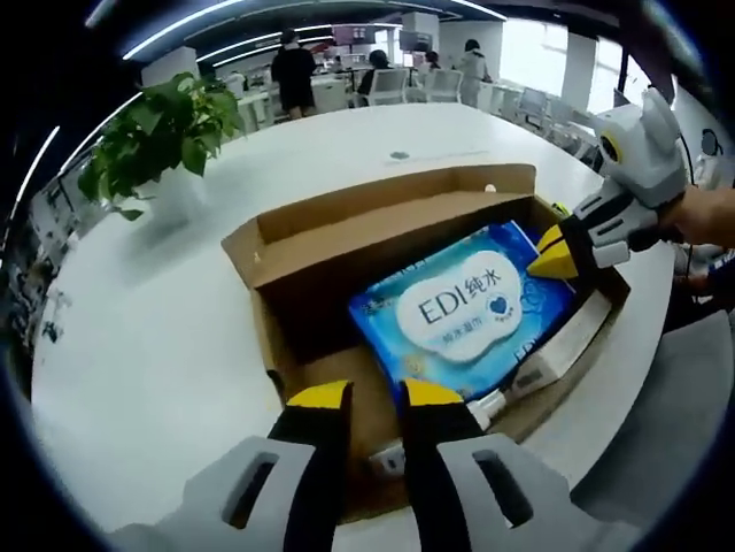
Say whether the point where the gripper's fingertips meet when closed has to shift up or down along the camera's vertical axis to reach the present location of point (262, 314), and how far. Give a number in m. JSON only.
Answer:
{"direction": "up", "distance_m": 0.025}

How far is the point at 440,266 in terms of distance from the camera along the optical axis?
0.643 ft

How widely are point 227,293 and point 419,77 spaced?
10.591ft

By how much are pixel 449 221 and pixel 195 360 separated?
0.978 feet

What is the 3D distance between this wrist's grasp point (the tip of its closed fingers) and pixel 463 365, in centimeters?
7.6

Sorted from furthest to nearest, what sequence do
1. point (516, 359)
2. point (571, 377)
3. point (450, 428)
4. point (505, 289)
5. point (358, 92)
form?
1. point (358, 92)
2. point (505, 289)
3. point (516, 359)
4. point (571, 377)
5. point (450, 428)

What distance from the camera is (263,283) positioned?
153 mm

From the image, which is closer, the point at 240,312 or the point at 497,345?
the point at 497,345

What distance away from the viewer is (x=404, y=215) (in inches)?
10.38

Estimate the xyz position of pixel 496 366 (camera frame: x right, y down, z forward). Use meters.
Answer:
(0.090, 0.069, 0.158)

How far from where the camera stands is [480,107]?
3088 millimetres

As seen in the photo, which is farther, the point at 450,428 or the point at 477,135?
the point at 477,135

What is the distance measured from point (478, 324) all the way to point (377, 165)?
38.9cm

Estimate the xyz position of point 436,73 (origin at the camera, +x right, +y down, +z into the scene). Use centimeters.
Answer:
(72.4, -240.7, 209.6)

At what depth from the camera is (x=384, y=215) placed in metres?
0.279

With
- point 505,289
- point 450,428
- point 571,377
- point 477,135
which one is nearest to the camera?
point 450,428

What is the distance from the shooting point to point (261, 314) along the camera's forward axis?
0.139 m

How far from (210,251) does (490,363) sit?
0.392 metres

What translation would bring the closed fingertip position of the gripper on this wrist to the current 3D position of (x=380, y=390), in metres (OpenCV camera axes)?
(0.006, 0.046, 0.063)

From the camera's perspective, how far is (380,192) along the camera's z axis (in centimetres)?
31.9

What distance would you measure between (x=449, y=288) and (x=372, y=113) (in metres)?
0.850

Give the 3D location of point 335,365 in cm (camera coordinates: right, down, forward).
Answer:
(-3.6, 8.0, 20.2)

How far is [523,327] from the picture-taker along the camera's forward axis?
0.167 metres

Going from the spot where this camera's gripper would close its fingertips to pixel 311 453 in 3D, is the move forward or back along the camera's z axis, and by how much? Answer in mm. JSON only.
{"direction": "back", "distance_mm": 76}

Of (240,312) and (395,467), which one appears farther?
(240,312)

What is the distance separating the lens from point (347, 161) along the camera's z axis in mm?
471

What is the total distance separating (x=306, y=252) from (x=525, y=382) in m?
0.212
